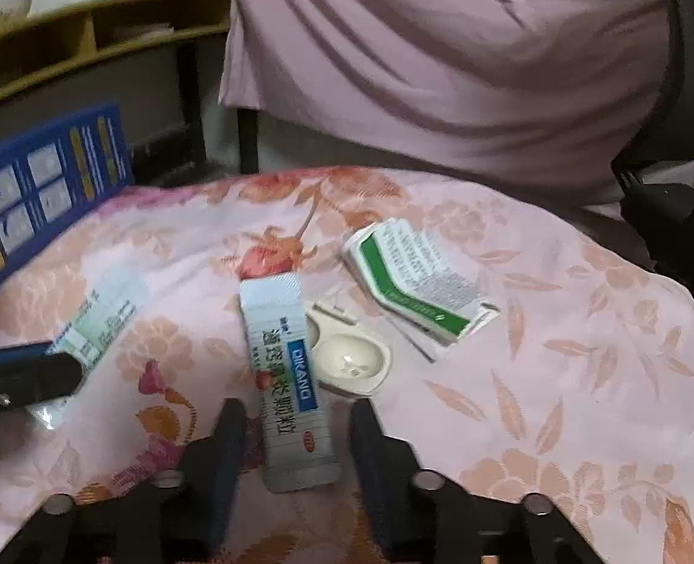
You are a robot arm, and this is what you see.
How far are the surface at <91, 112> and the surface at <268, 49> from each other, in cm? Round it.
87 centimeters
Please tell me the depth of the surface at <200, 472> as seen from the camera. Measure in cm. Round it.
7 centimeters
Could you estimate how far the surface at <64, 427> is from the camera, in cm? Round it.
10 centimeters
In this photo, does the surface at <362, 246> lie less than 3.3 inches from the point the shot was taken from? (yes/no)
no
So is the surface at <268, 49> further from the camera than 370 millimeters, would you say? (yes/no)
yes
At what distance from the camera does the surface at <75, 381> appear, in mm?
117 millimeters
